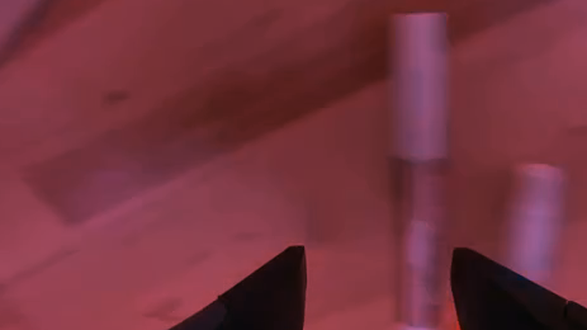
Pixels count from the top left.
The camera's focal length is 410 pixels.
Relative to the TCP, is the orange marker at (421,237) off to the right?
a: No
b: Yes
b: Yes
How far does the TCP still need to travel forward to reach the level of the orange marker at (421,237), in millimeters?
8 millimeters
